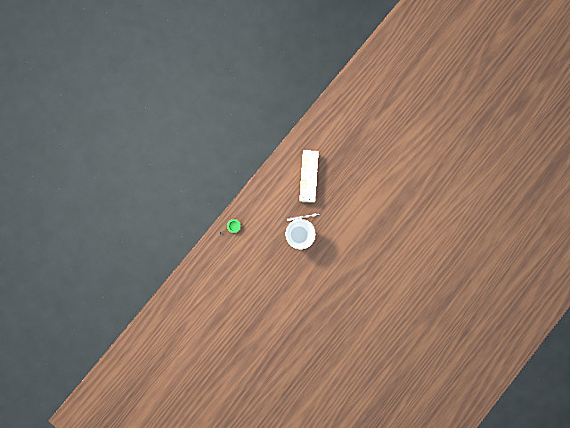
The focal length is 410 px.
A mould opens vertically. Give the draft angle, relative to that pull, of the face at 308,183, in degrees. 90
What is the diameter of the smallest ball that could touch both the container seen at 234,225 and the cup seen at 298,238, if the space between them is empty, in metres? 0.123
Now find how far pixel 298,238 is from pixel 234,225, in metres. 0.168
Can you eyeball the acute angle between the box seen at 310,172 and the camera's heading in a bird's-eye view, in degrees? 6
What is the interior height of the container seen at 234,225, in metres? 0.013
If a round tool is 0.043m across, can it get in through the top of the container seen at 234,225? no
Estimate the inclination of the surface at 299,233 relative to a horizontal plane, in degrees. 1
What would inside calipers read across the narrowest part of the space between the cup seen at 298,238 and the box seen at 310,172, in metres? 0.056
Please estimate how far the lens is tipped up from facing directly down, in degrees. 4
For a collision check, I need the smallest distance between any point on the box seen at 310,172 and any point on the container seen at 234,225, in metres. 0.161
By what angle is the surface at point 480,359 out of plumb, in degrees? 90
